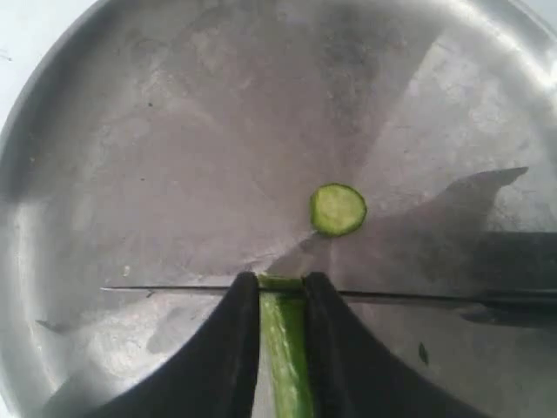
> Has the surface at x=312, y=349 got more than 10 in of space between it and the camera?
No.
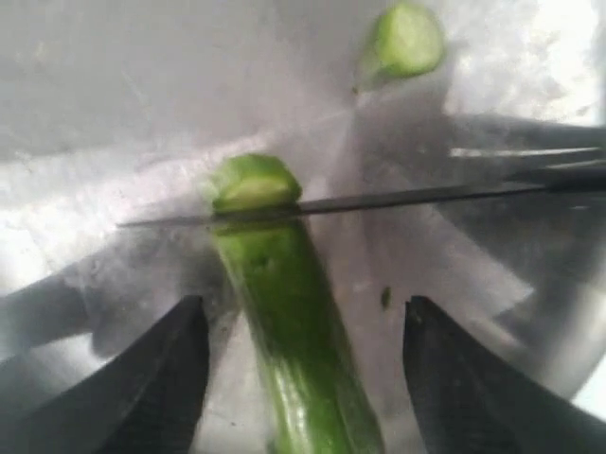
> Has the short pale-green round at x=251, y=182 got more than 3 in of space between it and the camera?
Yes.
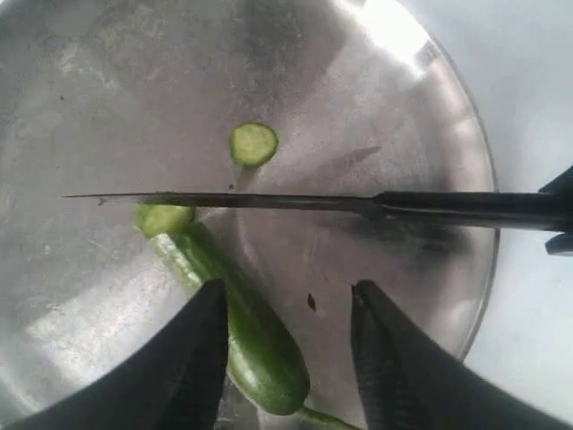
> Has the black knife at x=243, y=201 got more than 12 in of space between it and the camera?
No.
